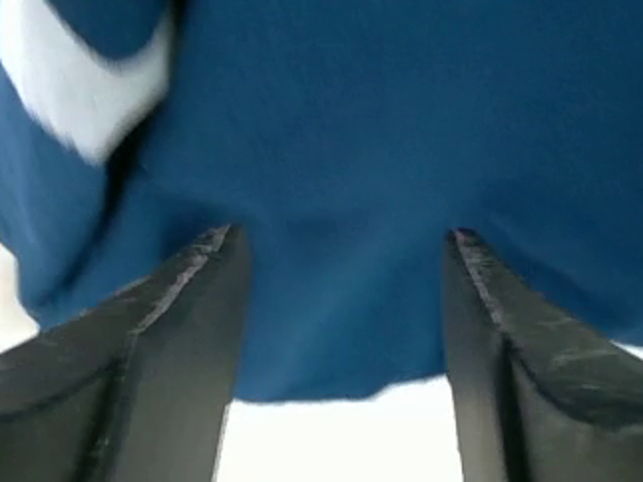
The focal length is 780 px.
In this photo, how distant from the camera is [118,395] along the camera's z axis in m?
0.085

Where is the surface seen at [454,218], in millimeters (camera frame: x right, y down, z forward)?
(33, -6, 190)

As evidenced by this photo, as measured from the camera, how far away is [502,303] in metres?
0.102

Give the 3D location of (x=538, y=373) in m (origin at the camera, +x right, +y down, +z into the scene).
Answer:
(0.022, 0.013, 0.079)

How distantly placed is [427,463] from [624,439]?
395mm

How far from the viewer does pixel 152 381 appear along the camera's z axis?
9.6cm

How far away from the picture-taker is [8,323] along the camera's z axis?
38.3cm

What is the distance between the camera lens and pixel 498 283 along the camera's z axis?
0.362 ft

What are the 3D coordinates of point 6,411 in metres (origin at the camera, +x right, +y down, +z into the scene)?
(-0.025, 0.013, 0.066)

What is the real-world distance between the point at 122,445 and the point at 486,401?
4.2cm

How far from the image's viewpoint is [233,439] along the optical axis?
0.404m

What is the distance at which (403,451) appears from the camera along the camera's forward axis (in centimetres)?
42.1

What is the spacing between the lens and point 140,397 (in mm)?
92

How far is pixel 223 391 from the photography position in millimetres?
140
